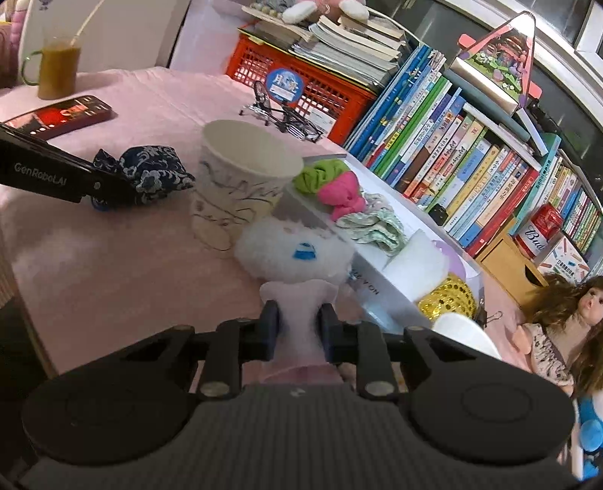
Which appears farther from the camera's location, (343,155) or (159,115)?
(343,155)

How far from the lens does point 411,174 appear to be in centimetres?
54.2

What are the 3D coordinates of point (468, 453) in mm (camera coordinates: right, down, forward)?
(30, 38, 34)

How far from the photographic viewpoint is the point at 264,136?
0.21 m

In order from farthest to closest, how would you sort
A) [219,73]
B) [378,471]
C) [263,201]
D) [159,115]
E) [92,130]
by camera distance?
[219,73] → [159,115] → [92,130] → [263,201] → [378,471]

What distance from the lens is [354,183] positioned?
29.4 centimetres

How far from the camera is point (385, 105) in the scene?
48.9 centimetres

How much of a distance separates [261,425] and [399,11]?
3.226 feet

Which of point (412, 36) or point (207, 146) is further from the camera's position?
point (412, 36)

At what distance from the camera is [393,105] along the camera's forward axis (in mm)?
482

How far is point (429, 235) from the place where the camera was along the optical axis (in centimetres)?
40.8

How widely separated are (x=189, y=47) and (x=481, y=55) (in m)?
0.64

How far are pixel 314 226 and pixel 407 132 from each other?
0.38m

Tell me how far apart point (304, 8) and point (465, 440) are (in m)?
0.65

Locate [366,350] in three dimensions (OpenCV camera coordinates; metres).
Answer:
(0.018, 0.030, 0.075)

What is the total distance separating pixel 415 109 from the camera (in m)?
0.47

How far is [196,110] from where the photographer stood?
39.1cm

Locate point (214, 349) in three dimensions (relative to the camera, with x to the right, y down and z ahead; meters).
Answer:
(-0.024, 0.029, 0.073)

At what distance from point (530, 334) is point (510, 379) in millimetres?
435

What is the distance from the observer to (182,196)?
24.2 centimetres

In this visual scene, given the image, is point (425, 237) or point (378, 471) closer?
point (378, 471)

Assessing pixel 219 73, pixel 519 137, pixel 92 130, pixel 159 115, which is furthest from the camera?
pixel 219 73

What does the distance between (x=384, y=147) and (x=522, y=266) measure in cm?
38.0
